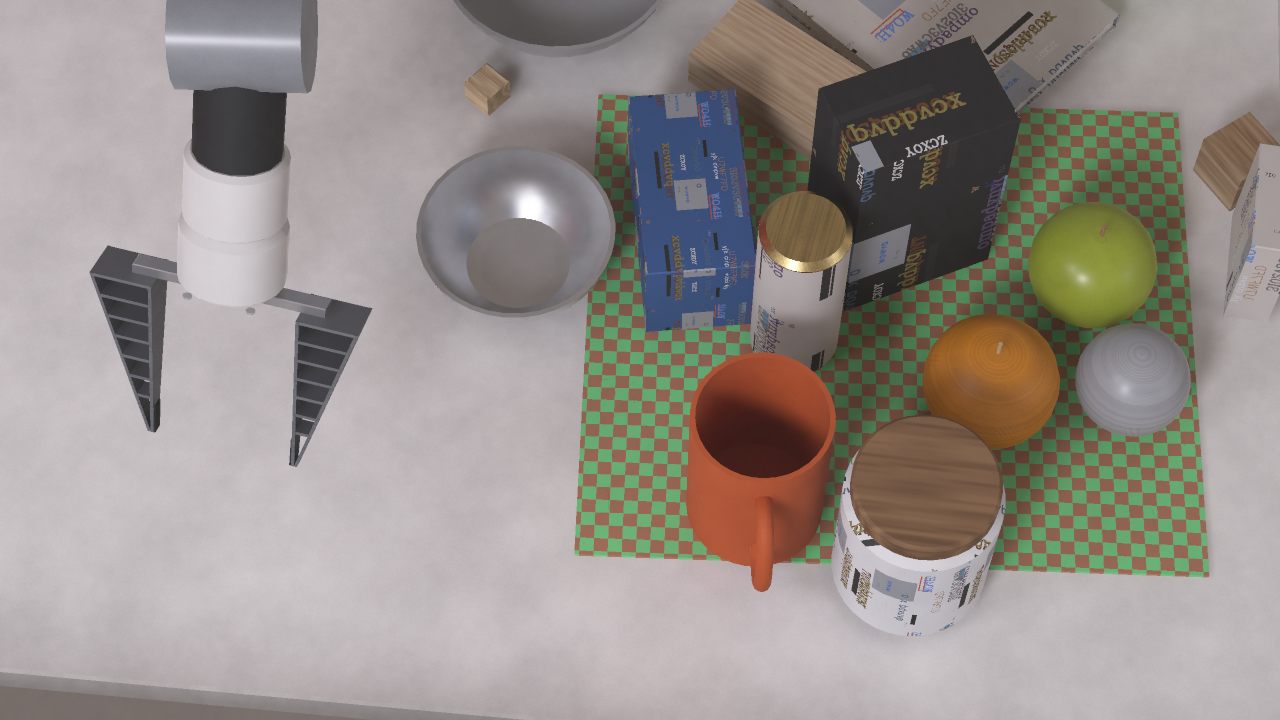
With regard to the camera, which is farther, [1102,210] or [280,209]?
[1102,210]

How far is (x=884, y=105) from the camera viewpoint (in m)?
1.501

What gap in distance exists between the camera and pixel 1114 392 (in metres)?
1.534

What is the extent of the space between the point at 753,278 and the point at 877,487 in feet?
0.611

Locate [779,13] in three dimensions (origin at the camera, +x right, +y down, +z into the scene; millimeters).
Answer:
(90, -225, 1727)

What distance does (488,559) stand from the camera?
1548 mm

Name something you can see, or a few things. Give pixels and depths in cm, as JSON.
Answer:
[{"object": "block", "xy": [487, 89], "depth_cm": 167.5}, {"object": "box", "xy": [1256, 241], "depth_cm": 155.0}]

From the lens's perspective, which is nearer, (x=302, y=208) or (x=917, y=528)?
(x=917, y=528)

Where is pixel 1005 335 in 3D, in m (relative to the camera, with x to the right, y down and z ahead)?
(0.210, -0.014, 1.532)

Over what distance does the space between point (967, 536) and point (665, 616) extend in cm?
20.1

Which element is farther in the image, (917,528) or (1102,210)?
(1102,210)

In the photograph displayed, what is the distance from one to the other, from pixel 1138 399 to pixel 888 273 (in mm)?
171

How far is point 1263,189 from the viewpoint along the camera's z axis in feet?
5.138

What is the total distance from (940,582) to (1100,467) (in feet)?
0.572

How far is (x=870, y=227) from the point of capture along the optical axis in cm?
153.8

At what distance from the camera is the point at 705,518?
151.6 cm

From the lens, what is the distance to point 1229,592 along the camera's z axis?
60.59 inches

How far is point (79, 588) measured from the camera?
1.539m
